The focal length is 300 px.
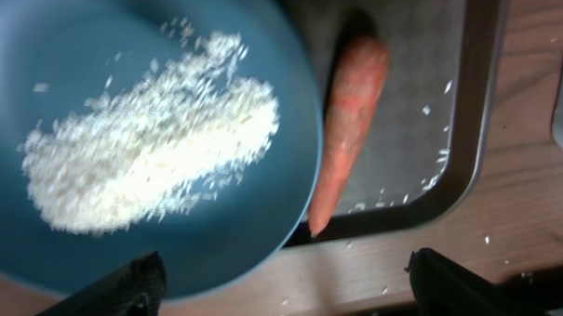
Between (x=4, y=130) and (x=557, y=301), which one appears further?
(x=557, y=301)

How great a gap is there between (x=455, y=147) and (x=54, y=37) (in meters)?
0.236

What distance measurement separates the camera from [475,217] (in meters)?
0.227

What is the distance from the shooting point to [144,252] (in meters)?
0.199

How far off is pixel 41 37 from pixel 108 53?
0.103 feet

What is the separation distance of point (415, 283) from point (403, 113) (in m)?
0.117

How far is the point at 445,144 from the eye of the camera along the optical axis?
0.194 metres

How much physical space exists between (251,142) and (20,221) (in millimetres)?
143

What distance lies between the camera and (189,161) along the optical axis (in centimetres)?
18.2

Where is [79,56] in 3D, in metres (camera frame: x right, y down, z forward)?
(-0.104, -0.053, 0.156)

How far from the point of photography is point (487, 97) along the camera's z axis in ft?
0.545

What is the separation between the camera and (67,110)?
0.550 feet

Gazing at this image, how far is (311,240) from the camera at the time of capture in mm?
210

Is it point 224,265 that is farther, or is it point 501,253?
point 501,253

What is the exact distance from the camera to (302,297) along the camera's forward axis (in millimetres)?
255

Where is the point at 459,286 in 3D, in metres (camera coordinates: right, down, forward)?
(0.042, 0.030, 0.070)

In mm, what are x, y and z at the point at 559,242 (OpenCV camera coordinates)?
(229, 69, 243)

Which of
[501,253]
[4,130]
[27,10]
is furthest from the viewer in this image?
[501,253]

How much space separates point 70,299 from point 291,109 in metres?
0.123

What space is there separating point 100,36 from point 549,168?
0.297m

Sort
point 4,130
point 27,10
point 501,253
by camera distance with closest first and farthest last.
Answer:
point 27,10, point 4,130, point 501,253

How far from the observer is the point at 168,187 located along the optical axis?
0.189 meters

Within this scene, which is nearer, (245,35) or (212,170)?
(245,35)
